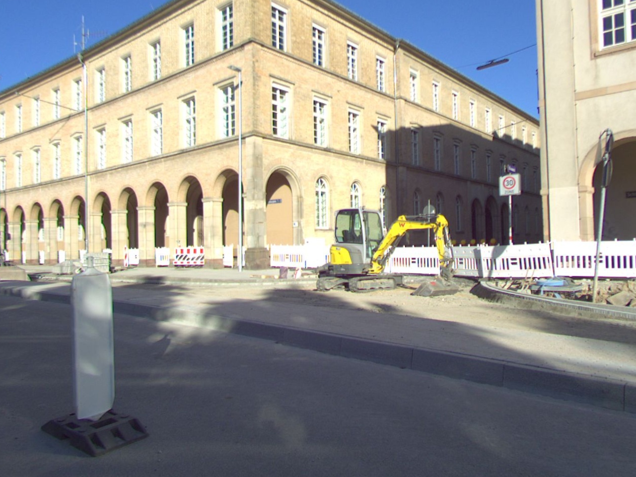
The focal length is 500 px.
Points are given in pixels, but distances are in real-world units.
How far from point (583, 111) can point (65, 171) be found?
1259 inches

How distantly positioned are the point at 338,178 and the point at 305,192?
2.81 m

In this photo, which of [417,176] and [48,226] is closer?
[417,176]

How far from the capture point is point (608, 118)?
13500 mm

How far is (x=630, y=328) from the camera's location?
314 inches

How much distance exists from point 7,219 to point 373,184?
30.0 metres

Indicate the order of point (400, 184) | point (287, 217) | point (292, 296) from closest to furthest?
point (292, 296)
point (287, 217)
point (400, 184)

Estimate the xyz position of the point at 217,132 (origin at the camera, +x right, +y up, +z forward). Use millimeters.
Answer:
(-4858, 4994, 24027)

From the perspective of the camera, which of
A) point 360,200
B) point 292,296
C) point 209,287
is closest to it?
point 292,296

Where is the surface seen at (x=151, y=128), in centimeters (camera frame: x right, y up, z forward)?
(-942, 604, 2810)

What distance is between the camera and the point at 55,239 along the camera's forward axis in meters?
36.3

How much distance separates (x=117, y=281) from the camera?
864 inches

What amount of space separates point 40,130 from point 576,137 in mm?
36003

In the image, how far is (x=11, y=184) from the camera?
130 feet

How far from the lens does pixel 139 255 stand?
2857 centimetres

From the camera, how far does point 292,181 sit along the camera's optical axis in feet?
80.3

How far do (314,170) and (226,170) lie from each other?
15.2 ft

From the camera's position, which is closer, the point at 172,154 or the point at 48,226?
the point at 172,154

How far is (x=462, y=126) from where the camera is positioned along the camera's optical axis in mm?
39153

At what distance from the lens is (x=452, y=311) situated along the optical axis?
32.8 feet

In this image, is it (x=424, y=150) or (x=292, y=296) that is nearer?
(x=292, y=296)

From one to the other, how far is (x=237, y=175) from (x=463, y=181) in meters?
21.9

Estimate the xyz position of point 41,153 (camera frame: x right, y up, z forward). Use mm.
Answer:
(-20425, 6112, 36523)
